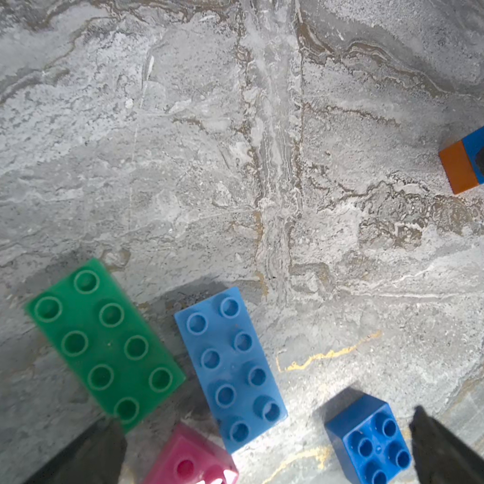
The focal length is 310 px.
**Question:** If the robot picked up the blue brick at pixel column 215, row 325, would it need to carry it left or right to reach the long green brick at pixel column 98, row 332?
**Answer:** left

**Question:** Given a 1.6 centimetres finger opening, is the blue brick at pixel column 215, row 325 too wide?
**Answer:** Yes.

